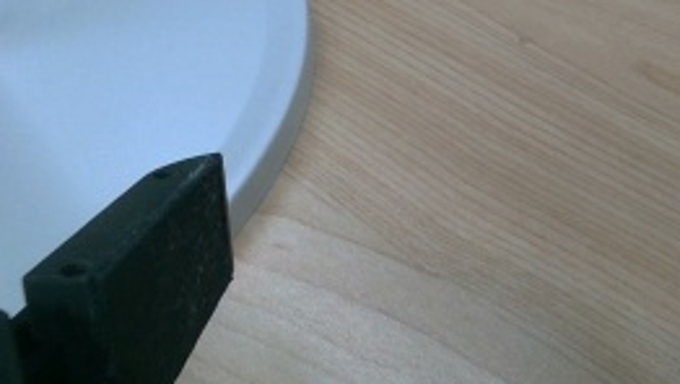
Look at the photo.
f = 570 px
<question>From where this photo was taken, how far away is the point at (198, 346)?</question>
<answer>about 133 millimeters</answer>
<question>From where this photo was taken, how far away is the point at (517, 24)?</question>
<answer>about 173 millimeters</answer>
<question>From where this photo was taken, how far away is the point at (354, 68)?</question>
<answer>about 171 millimeters</answer>
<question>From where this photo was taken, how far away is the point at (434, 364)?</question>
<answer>about 125 millimeters</answer>
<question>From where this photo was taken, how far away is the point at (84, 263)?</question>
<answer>about 67 millimeters</answer>
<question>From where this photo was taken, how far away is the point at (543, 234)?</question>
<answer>about 136 millimeters</answer>
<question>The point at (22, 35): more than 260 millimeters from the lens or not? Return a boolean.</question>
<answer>false</answer>
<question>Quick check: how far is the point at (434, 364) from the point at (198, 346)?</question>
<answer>about 52 millimeters</answer>
